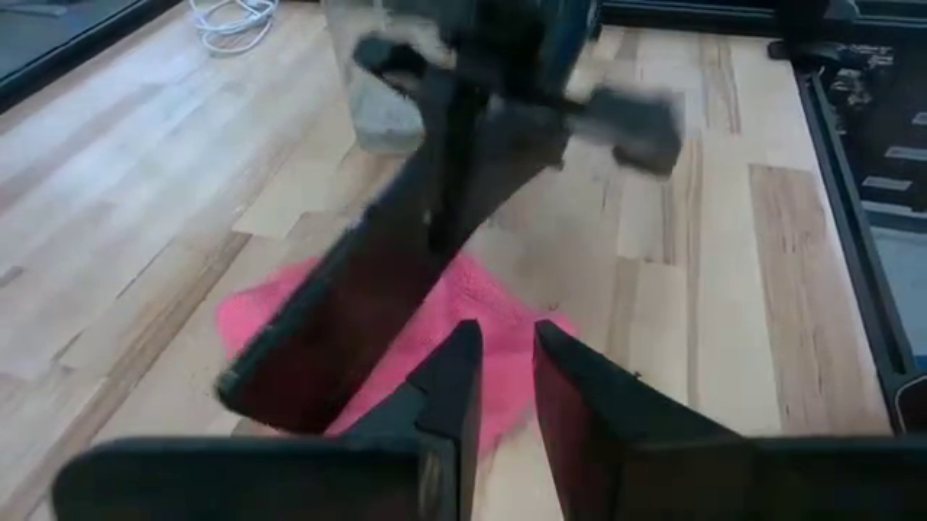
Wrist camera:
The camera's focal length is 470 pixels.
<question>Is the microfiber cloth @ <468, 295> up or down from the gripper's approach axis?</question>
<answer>Down.</answer>
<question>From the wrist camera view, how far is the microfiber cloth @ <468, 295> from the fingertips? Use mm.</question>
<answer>177 millimetres.</answer>
